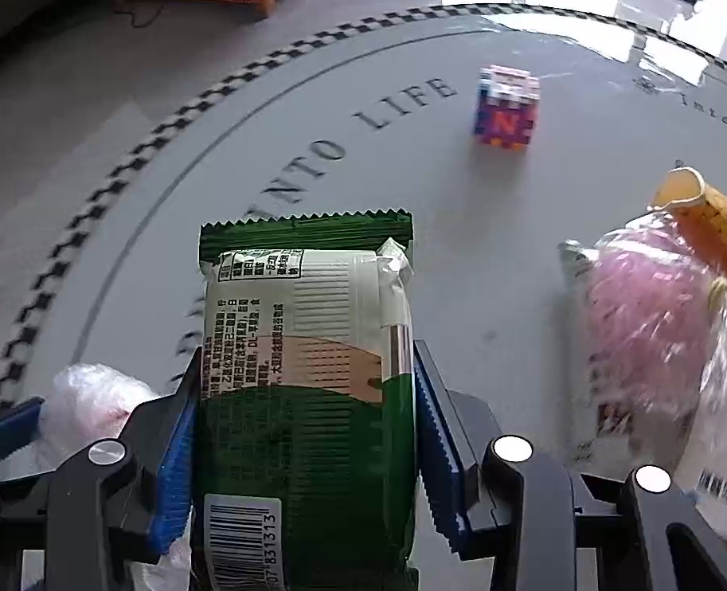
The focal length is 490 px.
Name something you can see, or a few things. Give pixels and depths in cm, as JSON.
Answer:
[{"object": "green-and-white snack packet", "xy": [307, 417], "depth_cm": 8.9}, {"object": "round grey bench", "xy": [391, 194], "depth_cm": 28.7}]

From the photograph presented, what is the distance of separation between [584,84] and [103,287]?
1.268ft

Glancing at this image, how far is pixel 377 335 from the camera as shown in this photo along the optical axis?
0.307 ft

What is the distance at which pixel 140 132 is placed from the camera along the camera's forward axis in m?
0.983

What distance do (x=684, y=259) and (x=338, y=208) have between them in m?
0.191

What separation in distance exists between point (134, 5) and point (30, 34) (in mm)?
468

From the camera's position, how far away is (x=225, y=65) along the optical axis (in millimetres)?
1109

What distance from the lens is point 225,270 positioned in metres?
0.099

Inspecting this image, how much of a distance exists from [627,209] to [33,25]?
2.067m

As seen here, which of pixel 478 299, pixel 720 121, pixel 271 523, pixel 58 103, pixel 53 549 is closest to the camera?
pixel 53 549

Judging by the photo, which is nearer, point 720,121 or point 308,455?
point 308,455

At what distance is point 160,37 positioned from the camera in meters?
1.219

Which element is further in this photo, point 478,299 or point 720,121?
point 720,121

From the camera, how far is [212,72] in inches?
43.20

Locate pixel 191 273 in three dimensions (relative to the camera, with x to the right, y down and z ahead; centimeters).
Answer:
(-9.5, -1.1, 26.0)

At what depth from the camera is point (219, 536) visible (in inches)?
3.30

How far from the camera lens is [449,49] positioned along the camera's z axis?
1.227 feet

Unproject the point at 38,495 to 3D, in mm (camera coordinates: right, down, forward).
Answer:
(-51, 34, 62)
